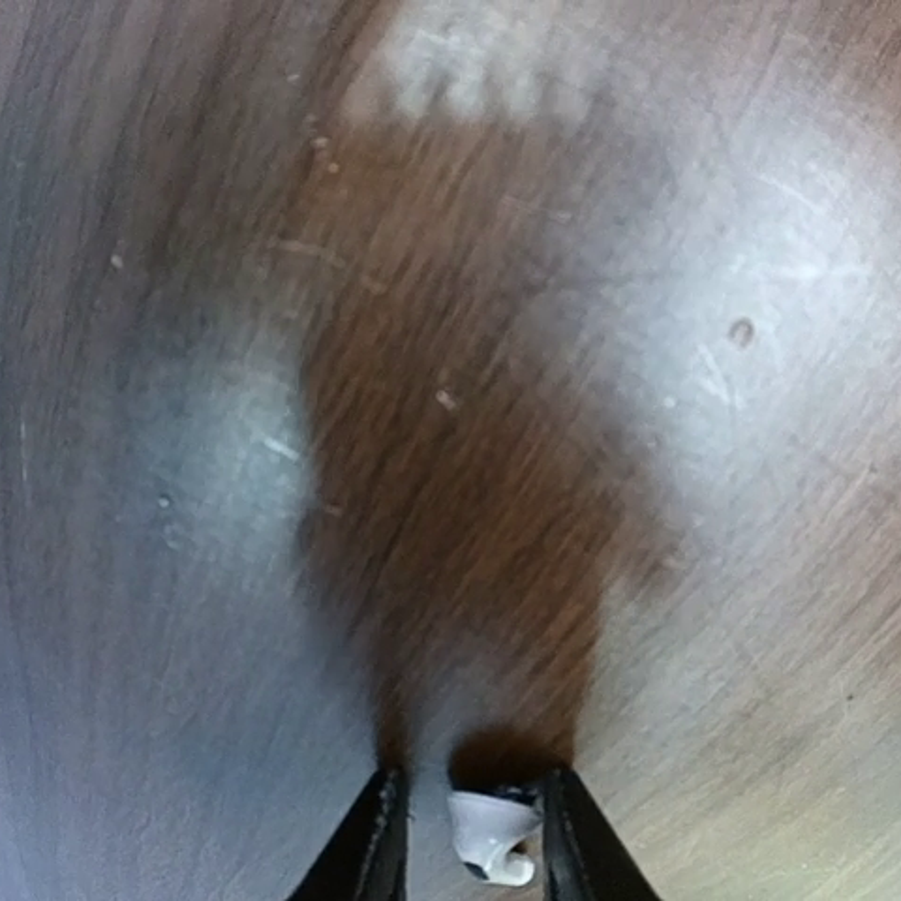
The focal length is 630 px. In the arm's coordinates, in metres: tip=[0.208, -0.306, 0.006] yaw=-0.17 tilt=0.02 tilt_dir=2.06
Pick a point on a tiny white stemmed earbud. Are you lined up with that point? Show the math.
Tiny white stemmed earbud: at (494, 838)
Spot straight below the gripper: (475, 797)
Error right in the image ≈ 0.004 m
Error up in the image ≈ -0.003 m
Image right, in the arm's axes = (cos(yaw), sin(yaw)) = (cos(-0.17), sin(-0.17)) = (0.986, -0.169)
Image up, in the arm's axes = (-sin(yaw), cos(yaw)) = (0.169, 0.986)
Move = error right × image right + error up × image up = 0.004 × (0.986, -0.169) + (-0.003) × (0.169, 0.986) = (0.003, -0.004) m
Target = tip + move = (0.208, -0.306) + (0.003, -0.004) = (0.211, -0.310) m
Distance to move = √(0.003² + (-0.004)²) = 0.005 m
Lined up (within 0.02 m)? 0.005 < 0.02, so yes
